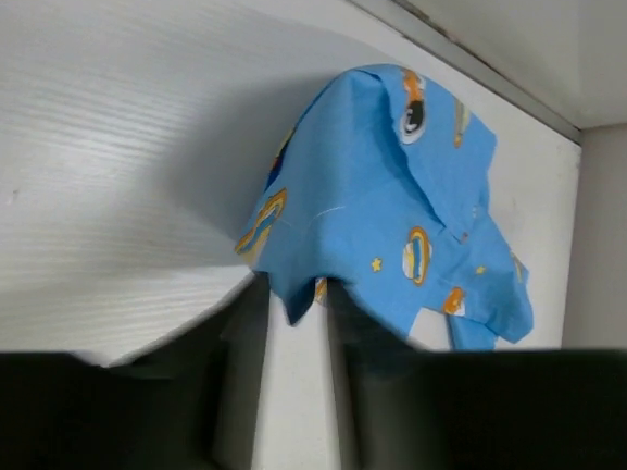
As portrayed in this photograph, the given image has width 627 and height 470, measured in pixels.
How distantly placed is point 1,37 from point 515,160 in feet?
1.744

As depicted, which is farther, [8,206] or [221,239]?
[221,239]

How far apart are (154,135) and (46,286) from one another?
3.51 inches

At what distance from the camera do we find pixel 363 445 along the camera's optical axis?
0.062 metres

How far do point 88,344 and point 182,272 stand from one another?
0.058 metres

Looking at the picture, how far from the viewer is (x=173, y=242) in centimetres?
23.1

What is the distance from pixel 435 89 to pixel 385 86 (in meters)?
0.068

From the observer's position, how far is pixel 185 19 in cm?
22.6

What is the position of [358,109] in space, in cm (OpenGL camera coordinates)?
(3.0, 8.6, -29.1)

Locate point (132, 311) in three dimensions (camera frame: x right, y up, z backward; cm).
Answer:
(-9.4, -4.0, -21.9)

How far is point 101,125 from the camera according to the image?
0.201 m

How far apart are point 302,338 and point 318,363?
0.095 feet

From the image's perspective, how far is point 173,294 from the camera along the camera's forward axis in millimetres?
234

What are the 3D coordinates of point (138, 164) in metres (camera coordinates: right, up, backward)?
(-0.089, 0.036, -0.215)

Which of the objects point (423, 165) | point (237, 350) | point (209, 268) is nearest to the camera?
point (237, 350)

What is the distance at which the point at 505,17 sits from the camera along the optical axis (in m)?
0.395

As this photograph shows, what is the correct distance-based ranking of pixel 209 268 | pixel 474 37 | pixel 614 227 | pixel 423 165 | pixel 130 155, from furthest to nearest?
pixel 614 227, pixel 474 37, pixel 423 165, pixel 209 268, pixel 130 155

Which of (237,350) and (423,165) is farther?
(423,165)

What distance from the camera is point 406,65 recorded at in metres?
0.366

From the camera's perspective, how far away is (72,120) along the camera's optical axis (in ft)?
0.632

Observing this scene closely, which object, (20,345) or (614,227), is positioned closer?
(20,345)

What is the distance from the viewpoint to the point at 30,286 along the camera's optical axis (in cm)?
18.7

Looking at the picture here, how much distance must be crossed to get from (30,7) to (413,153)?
254mm
